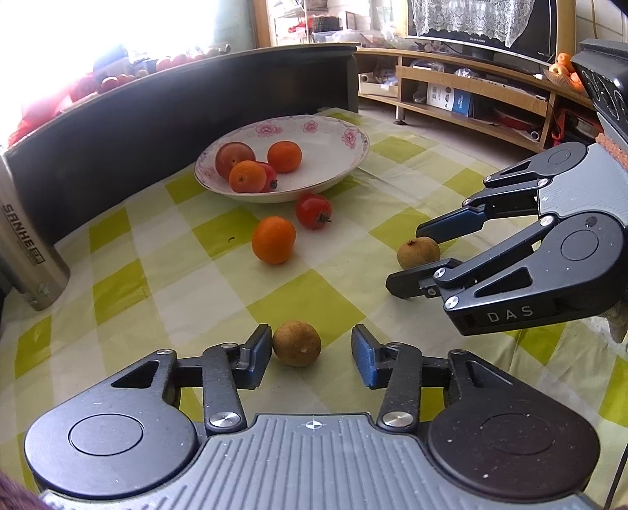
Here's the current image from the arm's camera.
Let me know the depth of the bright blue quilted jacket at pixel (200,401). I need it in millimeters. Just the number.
not in the image
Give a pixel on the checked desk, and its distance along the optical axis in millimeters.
(220,271), 213 mm
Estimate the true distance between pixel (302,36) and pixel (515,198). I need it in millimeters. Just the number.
2177
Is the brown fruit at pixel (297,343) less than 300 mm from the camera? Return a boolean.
true
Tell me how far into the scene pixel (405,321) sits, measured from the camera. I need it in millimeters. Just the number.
171
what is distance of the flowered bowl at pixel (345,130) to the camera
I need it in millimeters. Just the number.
306
